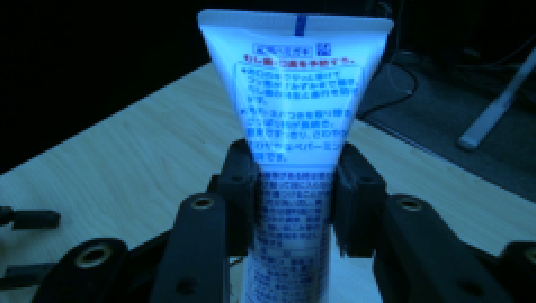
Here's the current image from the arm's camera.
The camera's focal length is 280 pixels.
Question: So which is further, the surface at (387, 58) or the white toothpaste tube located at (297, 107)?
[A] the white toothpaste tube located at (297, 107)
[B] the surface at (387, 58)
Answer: B

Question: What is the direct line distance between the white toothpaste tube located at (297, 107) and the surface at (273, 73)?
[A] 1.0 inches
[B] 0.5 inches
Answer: B

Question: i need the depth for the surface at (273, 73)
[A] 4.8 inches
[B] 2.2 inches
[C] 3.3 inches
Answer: C

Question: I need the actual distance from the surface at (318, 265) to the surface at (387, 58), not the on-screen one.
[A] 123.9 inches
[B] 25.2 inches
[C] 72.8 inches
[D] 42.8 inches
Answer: C

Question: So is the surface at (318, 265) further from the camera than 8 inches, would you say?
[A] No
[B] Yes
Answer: A

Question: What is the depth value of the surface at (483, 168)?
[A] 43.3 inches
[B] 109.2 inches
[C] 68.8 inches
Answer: A

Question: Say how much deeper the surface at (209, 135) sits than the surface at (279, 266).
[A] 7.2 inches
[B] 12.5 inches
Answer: B

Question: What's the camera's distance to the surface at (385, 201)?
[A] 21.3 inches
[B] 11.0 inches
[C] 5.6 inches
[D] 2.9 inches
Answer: D

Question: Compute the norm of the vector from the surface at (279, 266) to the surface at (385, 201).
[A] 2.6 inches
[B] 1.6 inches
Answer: B

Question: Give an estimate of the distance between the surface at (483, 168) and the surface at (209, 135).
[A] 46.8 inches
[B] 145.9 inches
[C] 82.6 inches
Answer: A

